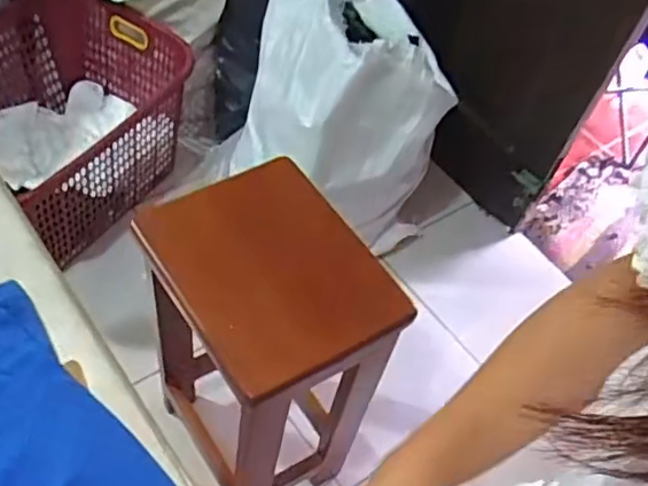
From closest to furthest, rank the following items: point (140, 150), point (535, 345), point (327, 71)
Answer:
point (535, 345) < point (327, 71) < point (140, 150)

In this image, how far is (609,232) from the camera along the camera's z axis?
1851 mm

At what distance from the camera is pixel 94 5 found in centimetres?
148.8

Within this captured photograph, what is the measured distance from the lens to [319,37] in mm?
1329

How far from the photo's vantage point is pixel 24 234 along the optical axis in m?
0.519

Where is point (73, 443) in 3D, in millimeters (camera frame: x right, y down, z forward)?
(-160, 128, 417)

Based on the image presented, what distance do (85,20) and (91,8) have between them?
3.5cm

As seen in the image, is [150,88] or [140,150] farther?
[150,88]

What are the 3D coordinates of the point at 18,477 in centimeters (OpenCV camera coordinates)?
(-19.1, 14.6, 40.2)

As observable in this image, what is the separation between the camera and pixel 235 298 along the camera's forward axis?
0.788 metres

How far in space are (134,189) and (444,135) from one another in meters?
0.690

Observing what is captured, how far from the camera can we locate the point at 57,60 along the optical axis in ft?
5.271

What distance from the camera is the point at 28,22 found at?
1523mm

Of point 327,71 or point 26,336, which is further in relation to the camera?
point 327,71

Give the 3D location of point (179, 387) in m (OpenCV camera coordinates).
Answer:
(-0.256, 0.257, 1.177)

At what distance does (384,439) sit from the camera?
4.118 ft

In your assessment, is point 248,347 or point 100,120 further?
point 100,120

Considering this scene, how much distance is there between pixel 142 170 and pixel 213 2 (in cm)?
37.0

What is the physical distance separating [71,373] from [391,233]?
1.115 metres

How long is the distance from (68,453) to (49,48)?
4.510 feet

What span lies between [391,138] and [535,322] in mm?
921

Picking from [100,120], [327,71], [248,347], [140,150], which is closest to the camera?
[248,347]

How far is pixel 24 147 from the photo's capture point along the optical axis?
151.2 centimetres
